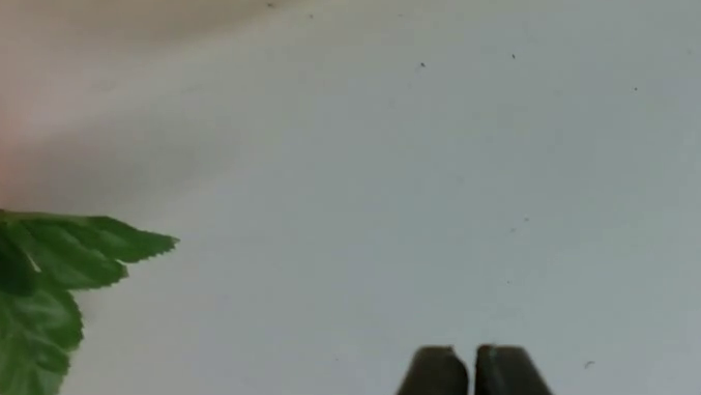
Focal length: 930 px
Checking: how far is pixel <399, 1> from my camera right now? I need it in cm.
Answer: 35.0
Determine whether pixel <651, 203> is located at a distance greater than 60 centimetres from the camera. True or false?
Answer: False
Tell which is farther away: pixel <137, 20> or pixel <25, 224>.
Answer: pixel <137, 20>
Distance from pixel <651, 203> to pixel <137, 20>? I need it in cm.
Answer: 20.0
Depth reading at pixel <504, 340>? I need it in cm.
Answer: 33.2
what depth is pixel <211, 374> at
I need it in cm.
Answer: 31.8
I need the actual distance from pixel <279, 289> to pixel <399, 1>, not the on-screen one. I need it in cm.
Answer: 11.6
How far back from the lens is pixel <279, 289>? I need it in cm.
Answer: 32.6
